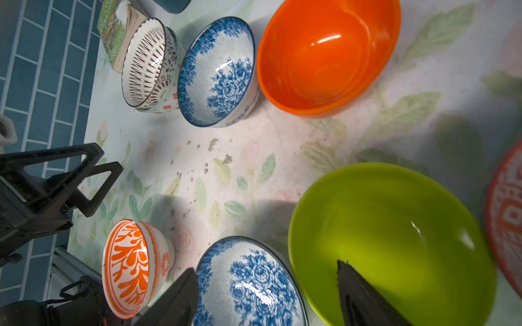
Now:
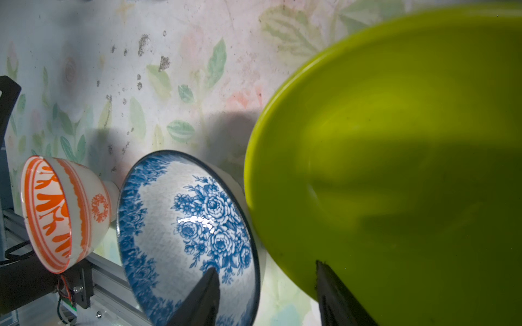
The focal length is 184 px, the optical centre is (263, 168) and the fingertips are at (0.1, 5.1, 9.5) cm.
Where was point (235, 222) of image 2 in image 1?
[278, 288]
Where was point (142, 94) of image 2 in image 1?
[207, 176]
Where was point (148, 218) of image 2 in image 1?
[212, 280]
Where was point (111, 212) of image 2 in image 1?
[169, 266]
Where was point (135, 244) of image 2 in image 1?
[202, 302]
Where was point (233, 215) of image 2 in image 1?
[276, 281]
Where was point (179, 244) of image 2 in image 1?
[230, 303]
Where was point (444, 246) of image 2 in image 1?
out of view
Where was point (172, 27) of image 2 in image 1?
[237, 138]
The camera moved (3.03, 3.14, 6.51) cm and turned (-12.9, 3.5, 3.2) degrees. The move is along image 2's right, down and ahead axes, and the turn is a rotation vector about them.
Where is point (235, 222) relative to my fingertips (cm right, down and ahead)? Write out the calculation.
Same point in image 1: (278, 288)
Lens distortion: small
Corrected for the turn = (278, 288) rotated by (12.9, -3.5, -3.2) degrees = (271, 235)
Parallax in x = 271 − 235 = 36 px
Pixels from centre = 271 − 263 = 8 px
Depth = (focal length × move right − pixels from centre × move ahead) / parallax = (184 × 3.03 − 8 × 6.51) / 36 = (557.52 − 52.08) / 36 = 505.44 / 36 = 14.0 cm
Right of the camera ≈ -2.1 cm
Down from the camera ≈ 3.9 cm
Offset = (right, down, depth) − fingertips = (-2.1, 3.9, 14.0) − (0.1, 5.1, 9.5) = (-2.2, -1.2, 4.5) cm
If I closed now, would that point be between the fingertips? no
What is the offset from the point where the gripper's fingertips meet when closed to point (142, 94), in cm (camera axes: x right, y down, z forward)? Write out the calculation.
Same point in image 1: (207, 176)
Lens distortion: small
Corrected for the turn = (207, 176) rotated by (12.9, -3.5, -3.2) degrees = (193, 138)
Parallax in x = 193 − 142 = 51 px
Pixels from centre = 193 − 263 = -70 px
Depth = (focal length × move right − pixels from centre × move ahead) / parallax = (184 × 3.03 − (-70) × 6.51) / 51 = (557.52 − (-455.7)) / 51 = 1013.22 / 51 = 19.9 cm
Right of the camera ≈ -13.2 cm
Down from the camera ≈ -7.5 cm
Offset = (right, down, depth) − fingertips = (-13.2, -7.5, 19.9) − (0.1, 5.1, 9.5) = (-13.3, -12.6, 10.4) cm
If I closed now, would that point be between the fingertips? no
